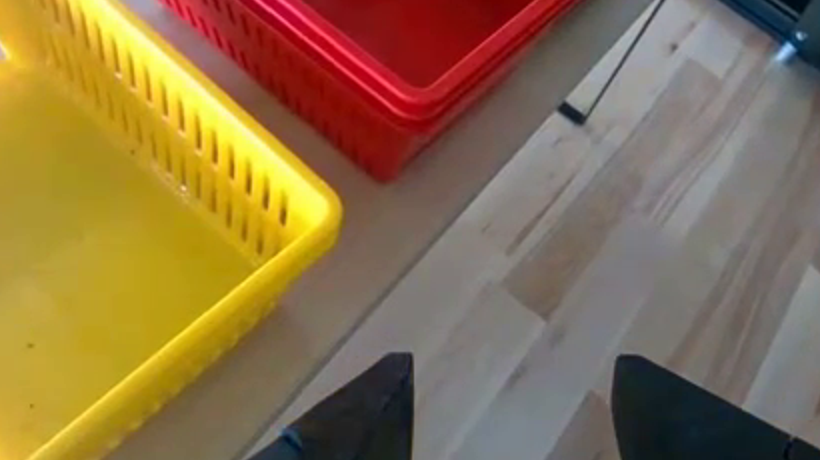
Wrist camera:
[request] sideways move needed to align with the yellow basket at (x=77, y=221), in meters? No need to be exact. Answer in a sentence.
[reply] The side offset from the fingertips to the yellow basket at (x=77, y=221) works out to 0.14 m left.
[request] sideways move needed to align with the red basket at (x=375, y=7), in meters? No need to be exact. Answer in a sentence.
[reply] The side offset from the fingertips to the red basket at (x=375, y=7) works out to 0.05 m left.
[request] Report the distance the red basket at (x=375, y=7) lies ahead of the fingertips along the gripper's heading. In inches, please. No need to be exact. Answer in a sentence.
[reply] Counting only the direction the gripper points, the red basket at (x=375, y=7) is ahead of the jaw tips by 8 in.
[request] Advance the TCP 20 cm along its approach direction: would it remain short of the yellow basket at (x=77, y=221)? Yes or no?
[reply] no
